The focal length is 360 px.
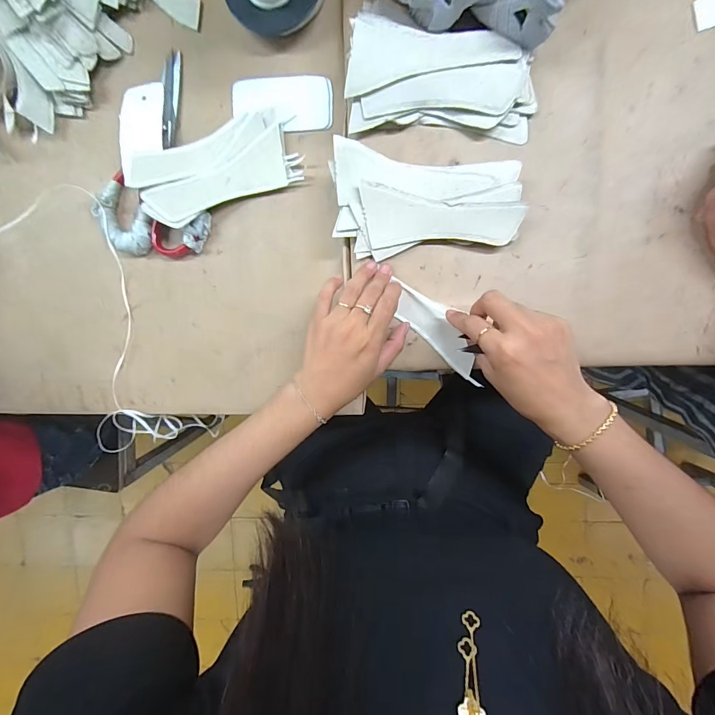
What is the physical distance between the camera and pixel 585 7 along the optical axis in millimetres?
332

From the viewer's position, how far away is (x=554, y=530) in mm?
1260

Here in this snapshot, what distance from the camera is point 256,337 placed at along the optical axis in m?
0.426

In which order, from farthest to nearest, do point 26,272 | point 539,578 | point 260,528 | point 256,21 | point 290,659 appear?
point 26,272 → point 256,21 → point 260,528 → point 539,578 → point 290,659

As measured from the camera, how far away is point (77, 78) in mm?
380

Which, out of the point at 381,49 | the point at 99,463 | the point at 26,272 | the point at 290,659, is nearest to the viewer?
the point at 290,659

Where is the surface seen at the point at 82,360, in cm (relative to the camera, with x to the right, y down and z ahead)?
(-33.6, 0.4, 43.6)

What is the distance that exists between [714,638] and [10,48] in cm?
80.6

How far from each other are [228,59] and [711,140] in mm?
491

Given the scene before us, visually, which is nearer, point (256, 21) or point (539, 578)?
point (539, 578)

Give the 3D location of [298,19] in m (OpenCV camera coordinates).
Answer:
(-0.061, -0.346, 0.365)

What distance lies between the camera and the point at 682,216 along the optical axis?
1.147 feet

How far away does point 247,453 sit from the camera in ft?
1.084

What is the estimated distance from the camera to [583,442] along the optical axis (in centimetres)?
28.9

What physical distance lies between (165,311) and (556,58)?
1.585ft

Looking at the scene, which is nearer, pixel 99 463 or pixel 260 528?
pixel 260 528

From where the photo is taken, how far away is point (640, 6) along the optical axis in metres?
0.329

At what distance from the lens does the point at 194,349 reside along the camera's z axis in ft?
1.401

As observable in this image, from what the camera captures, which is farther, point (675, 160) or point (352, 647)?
point (675, 160)

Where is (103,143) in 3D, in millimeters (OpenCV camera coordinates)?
(-289, -244, 406)

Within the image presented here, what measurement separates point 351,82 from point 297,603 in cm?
41.3

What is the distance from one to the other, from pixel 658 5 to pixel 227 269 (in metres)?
0.489

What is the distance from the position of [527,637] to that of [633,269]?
0.344 metres
